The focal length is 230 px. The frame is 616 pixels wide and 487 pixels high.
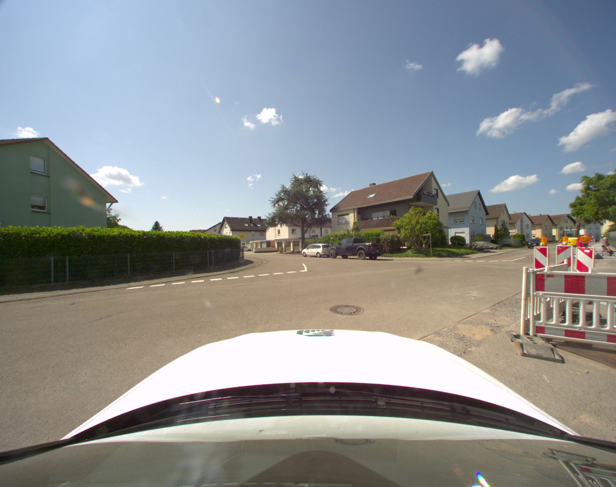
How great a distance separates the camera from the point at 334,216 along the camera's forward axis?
3744 cm

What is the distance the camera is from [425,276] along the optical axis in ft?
29.2

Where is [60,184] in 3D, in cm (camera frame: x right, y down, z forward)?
(-1982, -448, 1813)

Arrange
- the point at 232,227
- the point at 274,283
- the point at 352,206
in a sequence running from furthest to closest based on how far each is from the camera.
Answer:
1. the point at 232,227
2. the point at 352,206
3. the point at 274,283

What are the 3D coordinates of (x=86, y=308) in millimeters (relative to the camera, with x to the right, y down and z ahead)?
(-5693, 1642, 5799)

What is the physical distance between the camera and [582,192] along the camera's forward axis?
910 inches

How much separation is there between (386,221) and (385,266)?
17.0 meters

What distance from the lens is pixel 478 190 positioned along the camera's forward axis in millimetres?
43117

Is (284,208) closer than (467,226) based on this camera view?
Yes

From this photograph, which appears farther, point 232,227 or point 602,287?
point 232,227

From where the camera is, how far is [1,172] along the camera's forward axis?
48.1ft

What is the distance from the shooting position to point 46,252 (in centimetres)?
953

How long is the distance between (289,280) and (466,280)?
21.0 ft

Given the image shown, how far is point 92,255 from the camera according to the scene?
10.6 m

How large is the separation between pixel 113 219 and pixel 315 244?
4509cm

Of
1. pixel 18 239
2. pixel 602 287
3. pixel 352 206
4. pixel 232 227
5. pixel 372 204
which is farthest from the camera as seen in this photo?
pixel 232 227

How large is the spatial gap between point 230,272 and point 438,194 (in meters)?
30.1

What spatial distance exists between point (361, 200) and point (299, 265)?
2147 centimetres

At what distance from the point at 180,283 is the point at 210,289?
283 centimetres

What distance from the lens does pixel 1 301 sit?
293 inches

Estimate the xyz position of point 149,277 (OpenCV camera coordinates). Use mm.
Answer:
(-8391, 1805, 11893)

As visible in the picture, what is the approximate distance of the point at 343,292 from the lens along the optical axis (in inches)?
259

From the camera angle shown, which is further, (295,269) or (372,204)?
(372,204)
